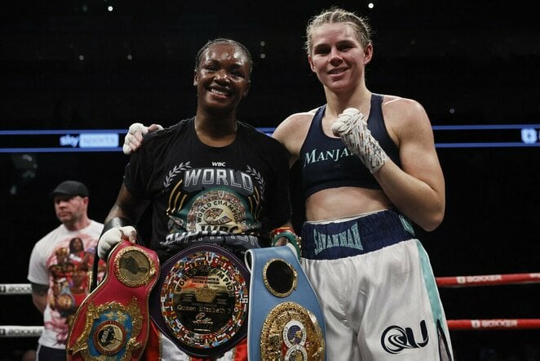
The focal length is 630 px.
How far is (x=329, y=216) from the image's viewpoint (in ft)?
5.53

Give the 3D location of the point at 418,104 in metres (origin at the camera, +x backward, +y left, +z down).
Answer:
(-1.71, -0.40, -0.20)

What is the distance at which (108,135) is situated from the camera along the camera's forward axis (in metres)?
5.50

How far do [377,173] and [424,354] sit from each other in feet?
1.48

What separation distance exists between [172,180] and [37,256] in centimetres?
219

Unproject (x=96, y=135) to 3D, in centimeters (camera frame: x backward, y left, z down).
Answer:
(-550, 151, -39)

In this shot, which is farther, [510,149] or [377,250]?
[510,149]

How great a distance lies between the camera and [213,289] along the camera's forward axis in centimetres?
148

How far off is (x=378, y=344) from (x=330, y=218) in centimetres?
34

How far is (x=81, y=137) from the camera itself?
219 inches

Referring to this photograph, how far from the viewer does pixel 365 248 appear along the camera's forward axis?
1.62 m

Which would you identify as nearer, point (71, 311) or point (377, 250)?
point (377, 250)

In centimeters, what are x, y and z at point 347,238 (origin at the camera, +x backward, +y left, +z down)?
(-163, -20, 15)

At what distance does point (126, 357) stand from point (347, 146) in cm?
74

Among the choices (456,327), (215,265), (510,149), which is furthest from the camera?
(510,149)

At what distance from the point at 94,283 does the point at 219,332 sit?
0.35 m

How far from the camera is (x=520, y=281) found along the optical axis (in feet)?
9.68

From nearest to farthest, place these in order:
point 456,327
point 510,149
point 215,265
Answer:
point 215,265, point 456,327, point 510,149

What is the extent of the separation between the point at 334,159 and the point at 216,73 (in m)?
0.39

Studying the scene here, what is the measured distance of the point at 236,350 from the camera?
148cm

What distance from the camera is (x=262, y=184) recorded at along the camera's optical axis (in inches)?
62.8

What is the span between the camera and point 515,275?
9.71 feet

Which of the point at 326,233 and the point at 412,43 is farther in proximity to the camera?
the point at 412,43
